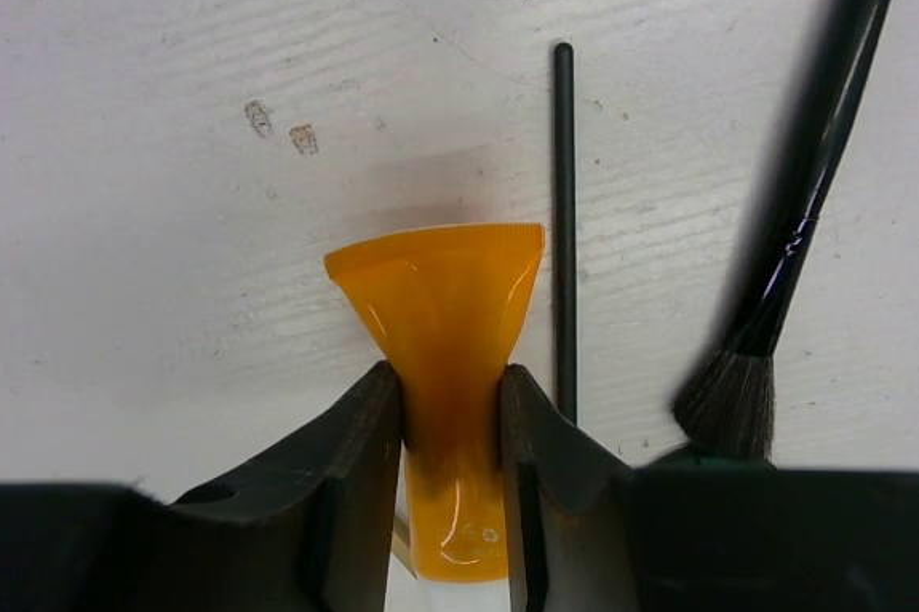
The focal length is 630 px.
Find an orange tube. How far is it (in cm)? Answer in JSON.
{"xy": [440, 294], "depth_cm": 12.9}
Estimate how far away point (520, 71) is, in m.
0.141
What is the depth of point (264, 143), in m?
0.144
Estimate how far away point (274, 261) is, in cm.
15.6
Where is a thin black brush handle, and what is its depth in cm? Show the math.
Location: (838, 75)
Edges: (793, 123), (846, 141)
Size in pixels = sqrt((846 - 793)^2 + (141 - 123)^2) = 56 px
Physical size: about 1.3 cm
Distance = focal length * physical size / size in pixels = 630 * 1.3 / 56 = 14.6 cm
